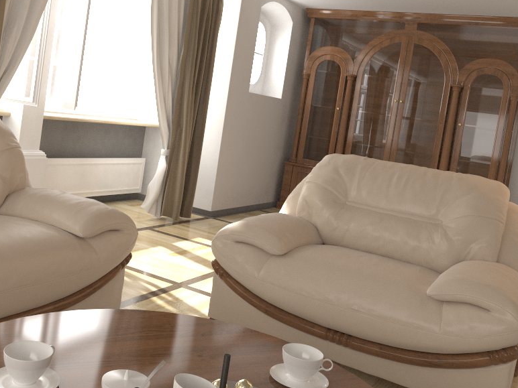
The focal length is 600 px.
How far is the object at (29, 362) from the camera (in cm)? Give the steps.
Endpoints: (3, 350), (54, 350)
True span: about 11.1 cm
Span in the image = 54 - 3 = 51 px
Distance = focal length * true span / span in the image = 600 * 11.1 / 51 = 130.6 cm
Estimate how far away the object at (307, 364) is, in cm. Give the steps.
Endpoints: (283, 362), (332, 362)
True span: about 12.3 cm
Span in the image = 332 - 283 = 49 px
Distance = focal length * true span / span in the image = 600 * 12.3 / 49 = 150.6 cm
